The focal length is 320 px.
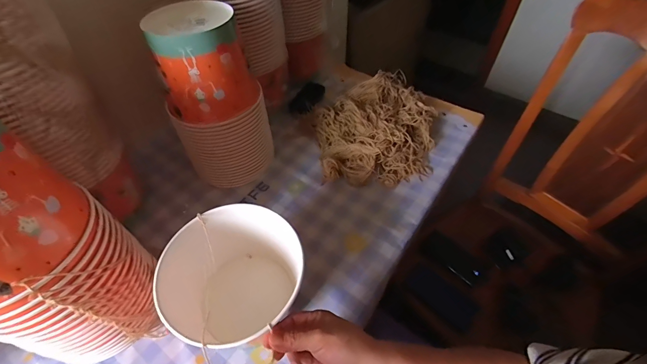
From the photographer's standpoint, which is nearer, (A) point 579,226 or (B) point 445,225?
(A) point 579,226

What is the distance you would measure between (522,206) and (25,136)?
1071 millimetres

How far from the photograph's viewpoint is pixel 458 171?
3.302ft

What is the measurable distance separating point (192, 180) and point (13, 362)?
14.15 inches

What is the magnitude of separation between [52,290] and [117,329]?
11.9cm

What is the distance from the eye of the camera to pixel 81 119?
0.42 metres

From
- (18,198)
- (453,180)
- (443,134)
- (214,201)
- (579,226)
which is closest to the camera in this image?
(18,198)

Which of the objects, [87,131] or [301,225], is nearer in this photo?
[87,131]

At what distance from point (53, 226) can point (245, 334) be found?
0.27 m

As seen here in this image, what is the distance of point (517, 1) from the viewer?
1.37 meters

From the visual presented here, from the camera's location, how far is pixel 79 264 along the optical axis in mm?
326

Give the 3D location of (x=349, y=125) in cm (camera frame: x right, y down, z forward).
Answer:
(5.2, -11.6, 64.6)

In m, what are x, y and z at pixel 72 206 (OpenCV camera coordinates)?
(-0.259, 0.026, 0.327)

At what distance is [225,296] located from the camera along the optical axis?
46.0 centimetres

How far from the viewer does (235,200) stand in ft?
1.98

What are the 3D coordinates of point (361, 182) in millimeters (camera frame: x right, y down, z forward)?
(72, 1, 606)

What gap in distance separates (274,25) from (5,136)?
445 millimetres

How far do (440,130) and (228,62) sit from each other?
0.47m

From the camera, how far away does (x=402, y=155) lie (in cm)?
62.8

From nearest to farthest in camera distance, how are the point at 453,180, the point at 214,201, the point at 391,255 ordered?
the point at 391,255 → the point at 214,201 → the point at 453,180

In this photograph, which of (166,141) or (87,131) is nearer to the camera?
(87,131)

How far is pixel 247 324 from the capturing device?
1.497 ft

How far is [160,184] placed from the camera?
607 mm
